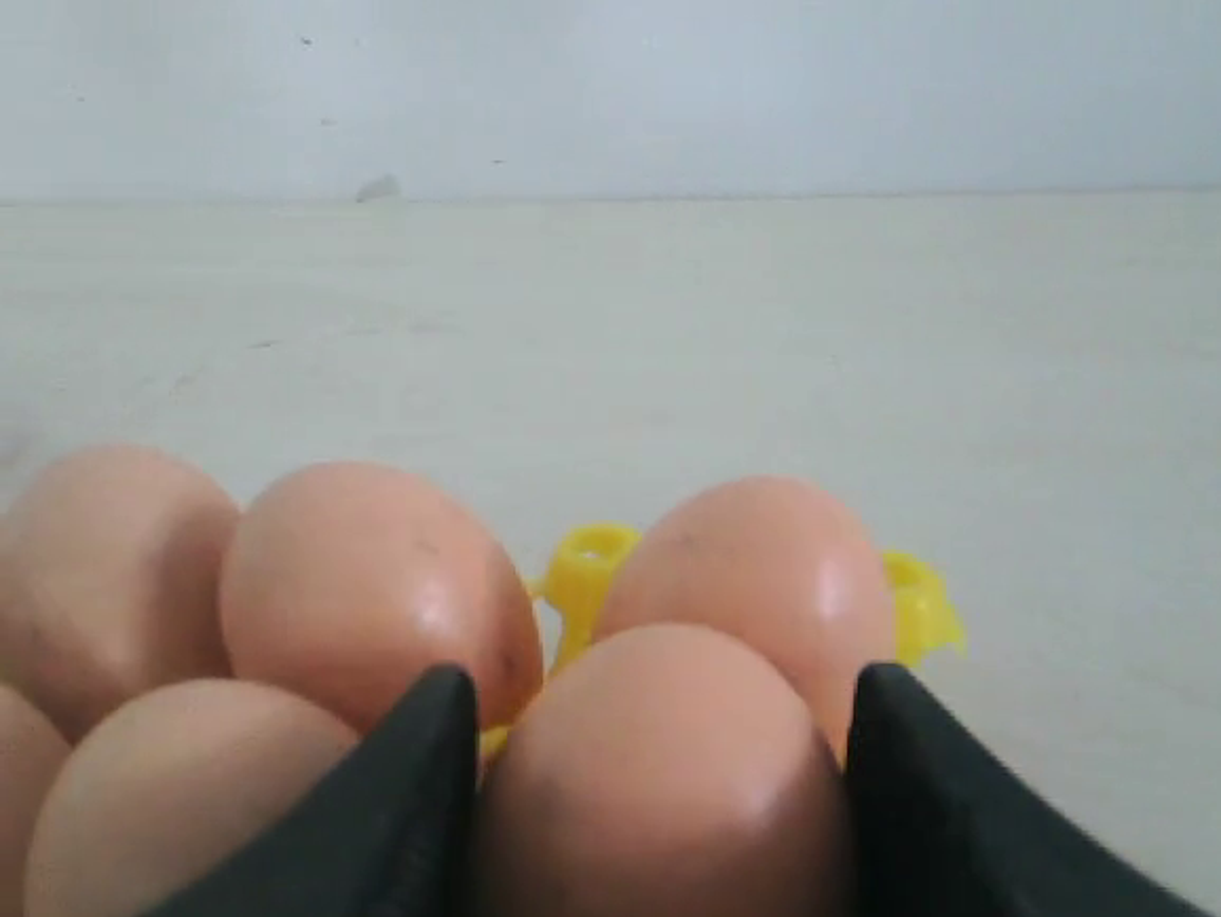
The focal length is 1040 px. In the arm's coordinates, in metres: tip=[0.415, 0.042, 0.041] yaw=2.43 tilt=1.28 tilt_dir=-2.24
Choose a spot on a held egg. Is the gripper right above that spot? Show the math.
Held egg: pixel (660, 848)
Where the gripper would land: (668, 742)
Error right in the image ~ 0.000 m
Error up in the image ~ -0.023 m
Image right, in the arm's axes = (cos(yaw), sin(yaw)) = (cos(2.43), sin(2.43)) = (-0.757, 0.653)
Image up, in the arm's axes = (-sin(yaw), cos(yaw)) = (-0.653, -0.757)
Move = error right * image right + error up * image up = 0.000 * (-0.757, 0.653) + (-0.023) * (-0.653, -0.757) = (0.015, 0.017) m
New position = tip + move = (0.415, 0.042) + (0.015, 0.017) = (0.430, 0.059) m
Length of the move = sqrt(0.015**2 + 0.017**2) = 0.023 m
Lined up (within 0.02 m)? 0.023 >= 0.02, so no
